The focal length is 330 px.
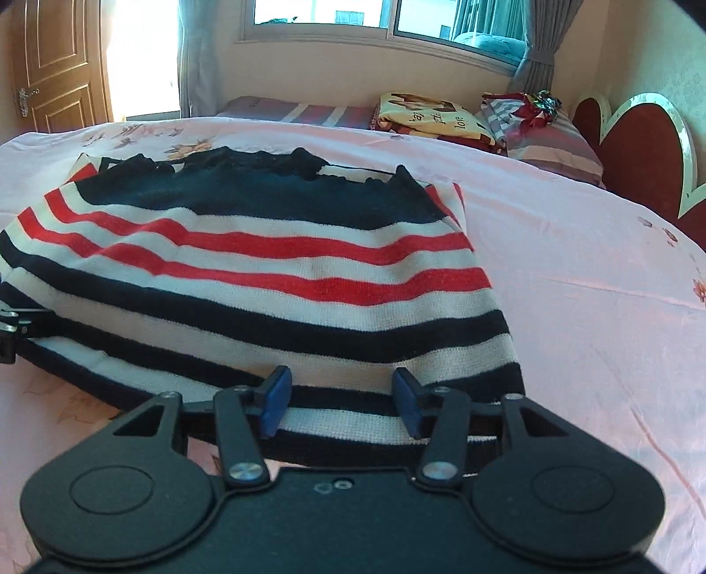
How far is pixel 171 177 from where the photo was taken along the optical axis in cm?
29.1

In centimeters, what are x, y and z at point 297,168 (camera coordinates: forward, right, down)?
(32.2, -5.2, -13.8)

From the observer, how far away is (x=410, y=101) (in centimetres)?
137.7

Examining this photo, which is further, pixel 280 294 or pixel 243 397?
pixel 280 294

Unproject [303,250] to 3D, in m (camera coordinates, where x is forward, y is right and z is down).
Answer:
(0.211, -0.028, -0.032)

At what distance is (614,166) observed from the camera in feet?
3.459

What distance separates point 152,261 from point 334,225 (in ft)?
0.424

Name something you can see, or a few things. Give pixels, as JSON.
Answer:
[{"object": "wooden door", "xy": [58, 66]}]

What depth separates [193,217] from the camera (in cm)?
22.2

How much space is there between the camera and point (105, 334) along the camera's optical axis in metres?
0.153

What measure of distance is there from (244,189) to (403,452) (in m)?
0.237

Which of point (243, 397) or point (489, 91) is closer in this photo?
point (243, 397)

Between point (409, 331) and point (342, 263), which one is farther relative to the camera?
point (342, 263)

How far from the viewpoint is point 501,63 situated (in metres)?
1.351

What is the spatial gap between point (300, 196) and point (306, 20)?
198.5cm

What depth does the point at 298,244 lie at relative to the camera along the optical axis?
21.4cm

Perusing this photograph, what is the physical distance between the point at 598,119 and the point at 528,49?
0.537 m

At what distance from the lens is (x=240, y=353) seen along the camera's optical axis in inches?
6.32
